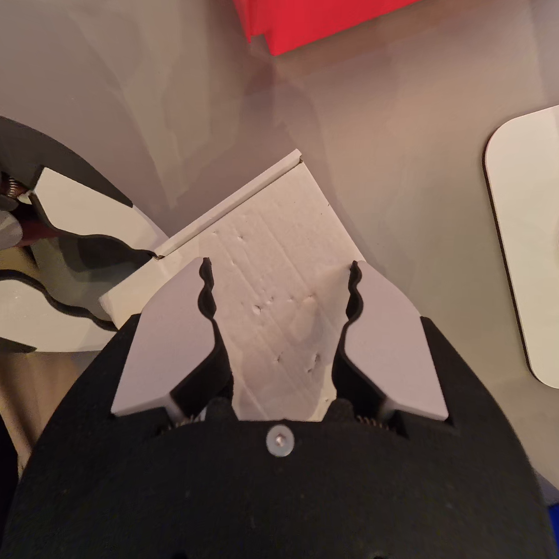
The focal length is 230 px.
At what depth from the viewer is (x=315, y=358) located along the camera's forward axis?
14.6 centimetres

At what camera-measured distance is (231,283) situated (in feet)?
0.468

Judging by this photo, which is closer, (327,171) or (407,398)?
(407,398)

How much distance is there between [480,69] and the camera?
184mm

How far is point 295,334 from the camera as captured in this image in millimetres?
145

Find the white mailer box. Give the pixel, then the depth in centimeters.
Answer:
(272, 272), 14.2 centimeters

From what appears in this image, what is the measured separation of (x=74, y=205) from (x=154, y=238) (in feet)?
0.141

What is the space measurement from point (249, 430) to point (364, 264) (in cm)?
9.3

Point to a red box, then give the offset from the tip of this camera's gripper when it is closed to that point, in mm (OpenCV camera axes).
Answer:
(317, 24), offset (26, -168, 20)

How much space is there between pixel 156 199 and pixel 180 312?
142mm

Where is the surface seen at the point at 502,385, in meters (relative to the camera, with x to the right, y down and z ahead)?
(0.192, 0.091, 0.203)

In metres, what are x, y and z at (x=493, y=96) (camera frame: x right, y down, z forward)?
(0.169, -0.145, 0.185)

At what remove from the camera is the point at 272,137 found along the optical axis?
0.186m

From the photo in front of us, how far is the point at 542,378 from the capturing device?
200 millimetres

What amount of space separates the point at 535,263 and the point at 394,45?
8.17 inches

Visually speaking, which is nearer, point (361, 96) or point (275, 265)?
point (275, 265)

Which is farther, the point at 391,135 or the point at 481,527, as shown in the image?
the point at 391,135

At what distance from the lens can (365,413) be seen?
0.069 metres

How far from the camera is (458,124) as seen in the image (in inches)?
7.35

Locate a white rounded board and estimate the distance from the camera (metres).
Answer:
(532,242), 0.191 metres
